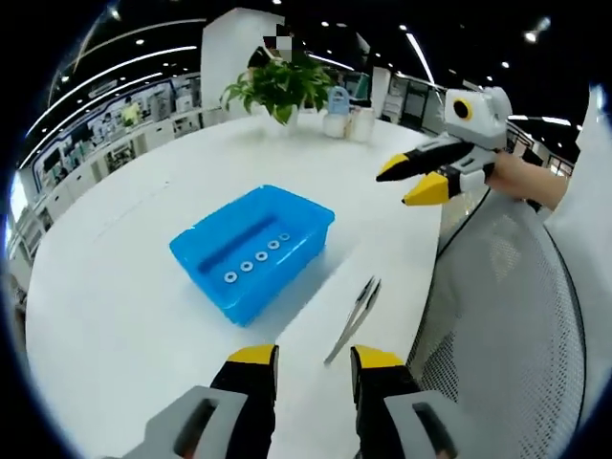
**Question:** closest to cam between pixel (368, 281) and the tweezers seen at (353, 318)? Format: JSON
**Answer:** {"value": "tweezers seen at (353, 318)"}

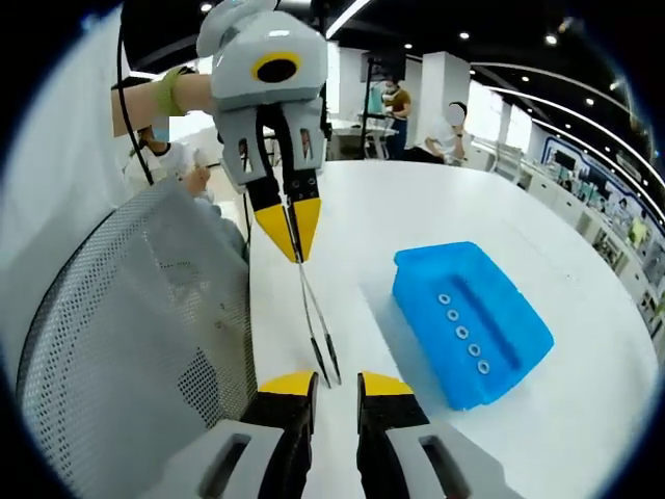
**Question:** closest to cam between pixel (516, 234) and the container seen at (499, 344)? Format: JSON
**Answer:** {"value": "container seen at (499, 344)"}

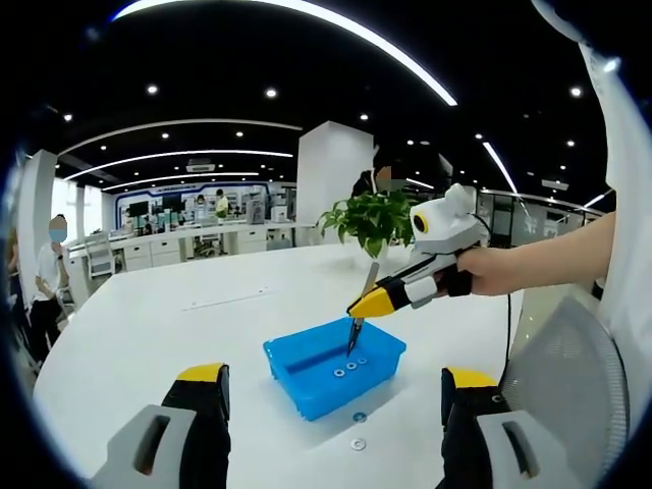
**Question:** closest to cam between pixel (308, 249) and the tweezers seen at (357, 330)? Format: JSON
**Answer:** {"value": "tweezers seen at (357, 330)"}

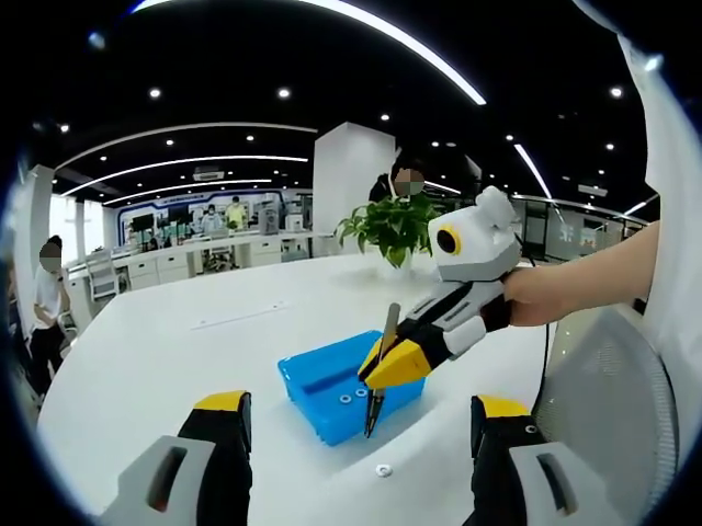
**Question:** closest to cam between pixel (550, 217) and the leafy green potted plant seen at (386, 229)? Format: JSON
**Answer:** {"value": "leafy green potted plant seen at (386, 229)"}

